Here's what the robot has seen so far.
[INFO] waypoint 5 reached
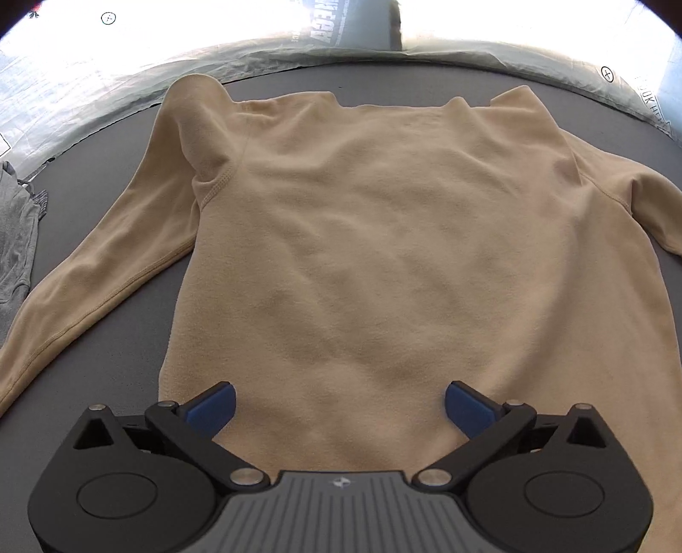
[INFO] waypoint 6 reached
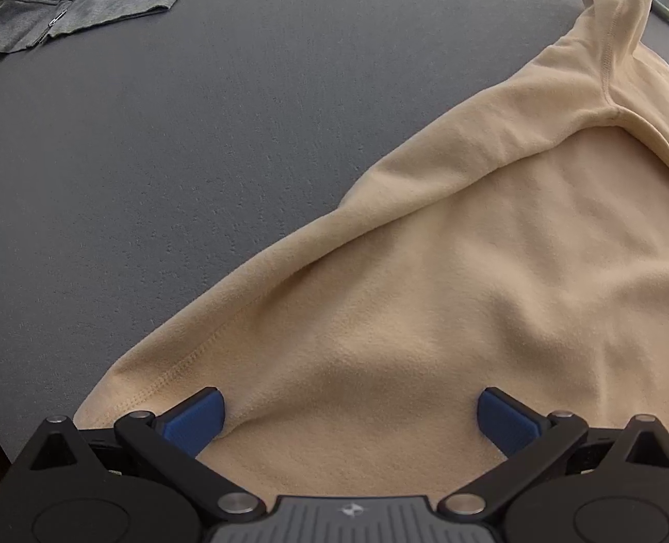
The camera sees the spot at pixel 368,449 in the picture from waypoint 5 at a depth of 13.9 cm.
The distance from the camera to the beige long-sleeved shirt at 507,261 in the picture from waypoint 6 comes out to 15.4 cm.
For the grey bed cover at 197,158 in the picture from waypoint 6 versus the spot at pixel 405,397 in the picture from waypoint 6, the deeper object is the grey bed cover at 197,158 in the picture from waypoint 6.
